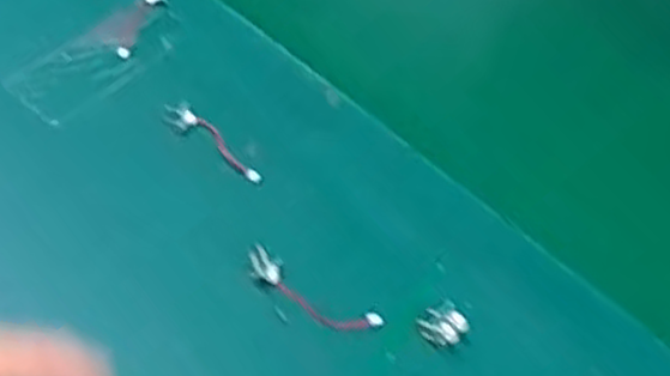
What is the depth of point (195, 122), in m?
0.455
